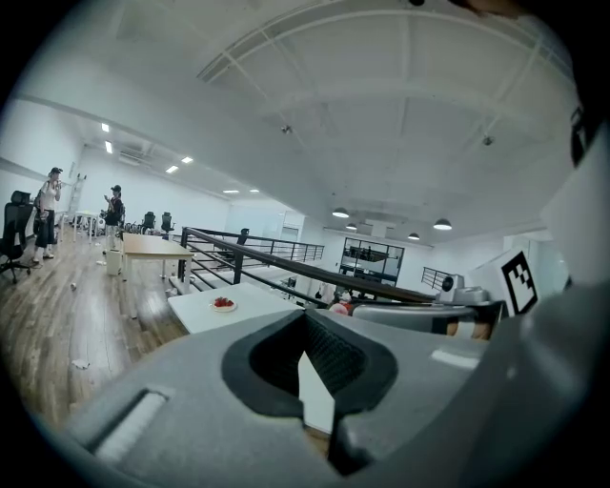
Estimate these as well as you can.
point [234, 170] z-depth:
8.8 ft
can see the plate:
Yes
